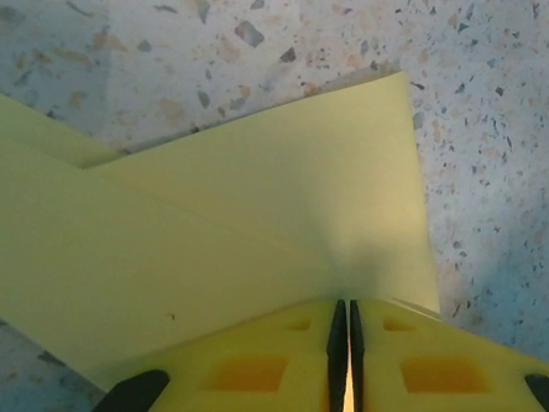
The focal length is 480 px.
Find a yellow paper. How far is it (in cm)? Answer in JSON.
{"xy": [111, 276], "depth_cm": 6.9}
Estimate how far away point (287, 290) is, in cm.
8.6
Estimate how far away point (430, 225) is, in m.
0.107
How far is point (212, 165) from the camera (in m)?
0.075
